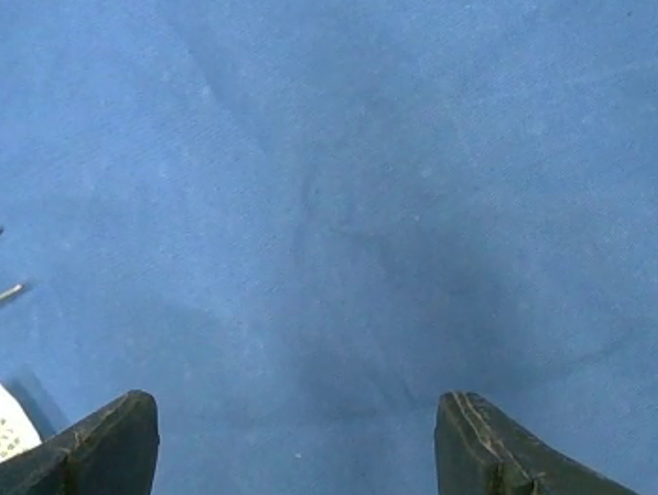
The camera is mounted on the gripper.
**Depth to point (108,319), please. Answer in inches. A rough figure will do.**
9in

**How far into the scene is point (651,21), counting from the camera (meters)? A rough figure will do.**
0.20m

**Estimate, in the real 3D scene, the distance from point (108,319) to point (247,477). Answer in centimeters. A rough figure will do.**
6cm

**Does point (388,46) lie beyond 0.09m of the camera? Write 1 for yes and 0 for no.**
1

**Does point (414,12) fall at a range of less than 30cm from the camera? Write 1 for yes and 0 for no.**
1

